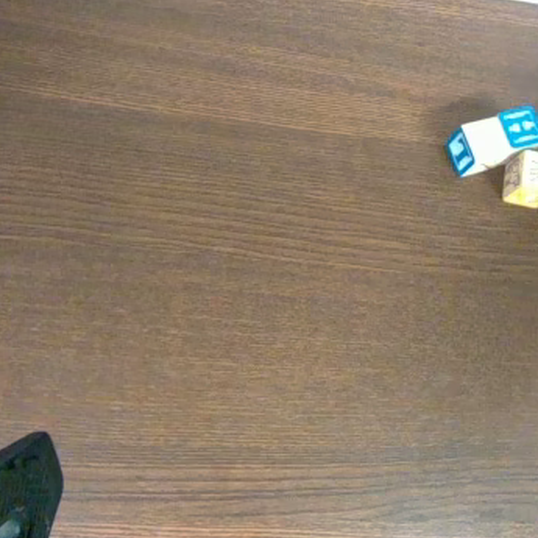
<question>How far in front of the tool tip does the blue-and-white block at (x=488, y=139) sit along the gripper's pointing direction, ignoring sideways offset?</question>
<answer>about 12.1in</answer>
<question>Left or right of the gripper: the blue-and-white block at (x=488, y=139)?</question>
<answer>right</answer>
